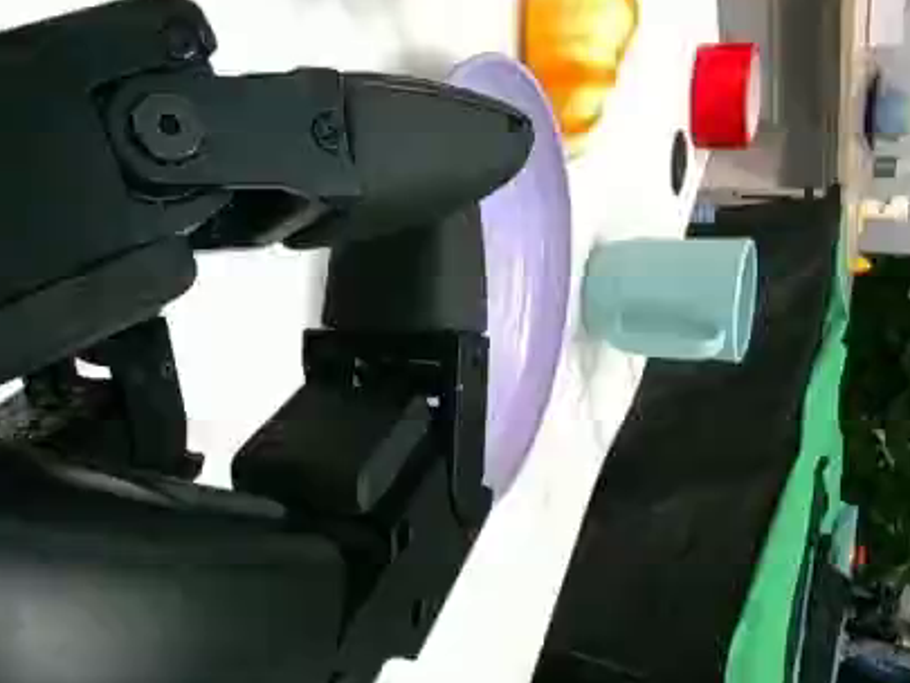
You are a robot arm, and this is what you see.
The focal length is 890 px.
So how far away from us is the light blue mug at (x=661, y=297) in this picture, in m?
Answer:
~0.538 m
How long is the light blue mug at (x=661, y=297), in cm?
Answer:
~10.6 cm
